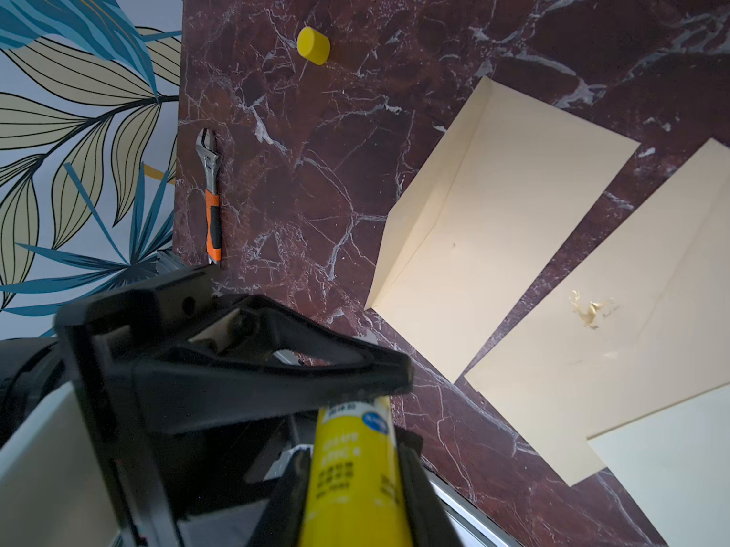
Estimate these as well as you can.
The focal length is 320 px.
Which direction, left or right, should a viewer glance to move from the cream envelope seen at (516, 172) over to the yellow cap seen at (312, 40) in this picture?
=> left
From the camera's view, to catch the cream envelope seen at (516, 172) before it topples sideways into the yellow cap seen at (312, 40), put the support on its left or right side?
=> left
